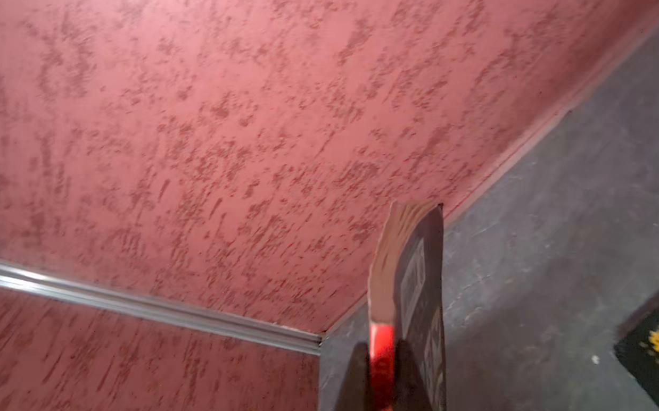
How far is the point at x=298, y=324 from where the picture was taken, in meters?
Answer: I'd say 1.01m.
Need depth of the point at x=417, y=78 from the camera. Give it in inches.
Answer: It's about 19in away.
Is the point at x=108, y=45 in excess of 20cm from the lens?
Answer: Yes
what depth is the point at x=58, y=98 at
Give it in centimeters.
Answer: 53cm.
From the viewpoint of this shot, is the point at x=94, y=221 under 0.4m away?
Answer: No
